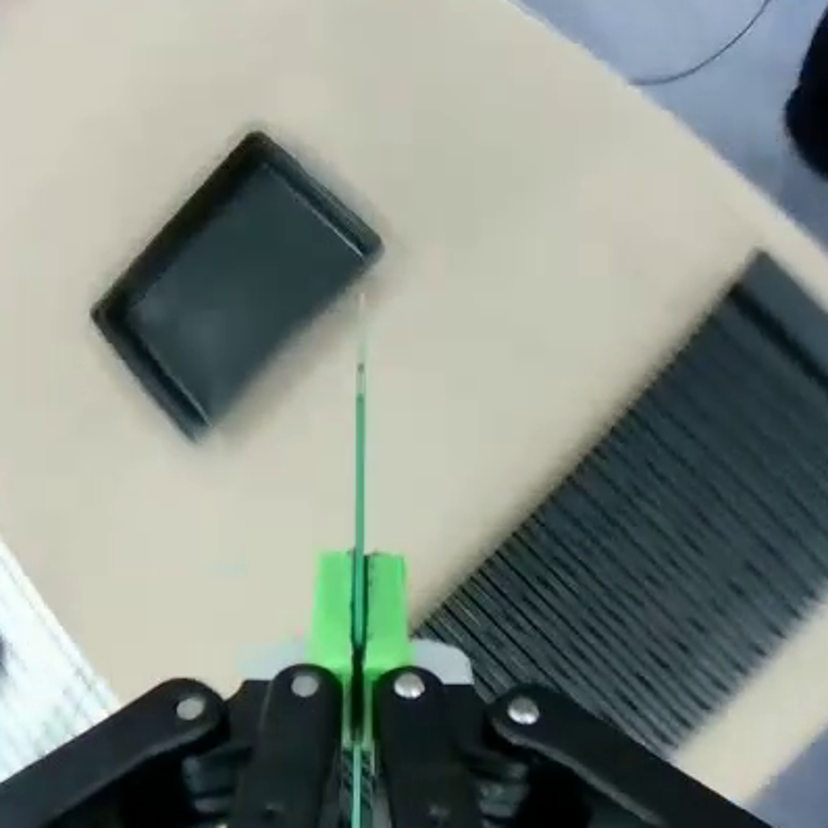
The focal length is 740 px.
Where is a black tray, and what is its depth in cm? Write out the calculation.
Position in the image: (259, 250)
Opposite edges: (135, 375), (321, 187)
Span in pixels = √((321 − 135)² + (375 − 187)²) = 264 px
Real span ≈ 18.9 cm
Depth = focal length × real span / span in pixels = 740 × 18.9 / 264 = 53.0 cm
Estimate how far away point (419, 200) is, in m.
0.508
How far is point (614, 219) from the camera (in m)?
0.468
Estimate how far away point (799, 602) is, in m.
0.386
